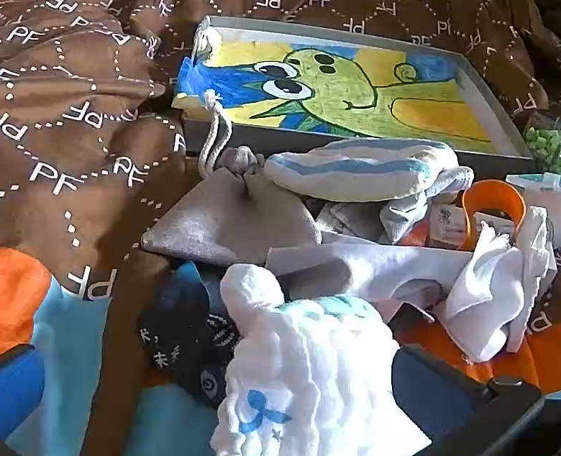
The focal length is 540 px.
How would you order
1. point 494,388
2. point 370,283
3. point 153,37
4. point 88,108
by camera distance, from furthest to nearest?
point 153,37 → point 88,108 → point 370,283 → point 494,388

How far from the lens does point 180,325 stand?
27.0 centimetres

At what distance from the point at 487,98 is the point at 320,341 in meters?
0.506

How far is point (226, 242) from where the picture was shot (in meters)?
0.344

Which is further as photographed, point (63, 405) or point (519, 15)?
point (519, 15)

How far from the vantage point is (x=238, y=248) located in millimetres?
339

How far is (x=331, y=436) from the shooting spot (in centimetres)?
21.8

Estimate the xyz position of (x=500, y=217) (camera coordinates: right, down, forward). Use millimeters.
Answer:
(173, -8, 397)

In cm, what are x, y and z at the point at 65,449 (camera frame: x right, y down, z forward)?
(-9.5, 10.1, 21.6)

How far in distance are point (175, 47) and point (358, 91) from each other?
0.231 m

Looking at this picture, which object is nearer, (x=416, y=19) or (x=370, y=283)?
(x=370, y=283)

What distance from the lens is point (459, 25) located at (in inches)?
28.42

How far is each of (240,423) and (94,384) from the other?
8.6 centimetres

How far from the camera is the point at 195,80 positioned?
539mm

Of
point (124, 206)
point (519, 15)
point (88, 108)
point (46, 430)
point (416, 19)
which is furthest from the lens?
point (519, 15)

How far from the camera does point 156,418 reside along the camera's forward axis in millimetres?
251

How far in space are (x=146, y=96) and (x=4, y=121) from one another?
161 millimetres

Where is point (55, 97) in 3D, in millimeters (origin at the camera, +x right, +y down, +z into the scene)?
(-176, -104, 391)

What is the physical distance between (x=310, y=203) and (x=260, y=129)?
13.9 cm

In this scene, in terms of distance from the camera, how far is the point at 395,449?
0.731 ft

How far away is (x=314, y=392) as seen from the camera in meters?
0.223

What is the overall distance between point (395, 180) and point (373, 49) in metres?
0.431
